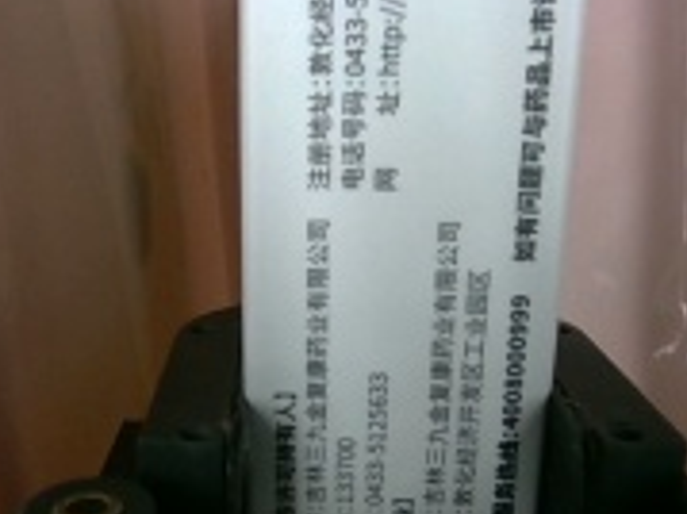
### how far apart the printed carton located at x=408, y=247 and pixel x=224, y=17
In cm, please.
About 11.7 centimeters.

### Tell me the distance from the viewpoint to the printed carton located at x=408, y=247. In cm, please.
About 7.9 centimeters.

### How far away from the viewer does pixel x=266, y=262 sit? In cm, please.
About 7.9 centimeters.

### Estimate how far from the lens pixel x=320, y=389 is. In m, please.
About 0.082 meters.

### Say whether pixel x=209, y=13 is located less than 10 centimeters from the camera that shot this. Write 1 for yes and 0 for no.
0

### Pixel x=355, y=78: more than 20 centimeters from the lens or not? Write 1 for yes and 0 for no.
0

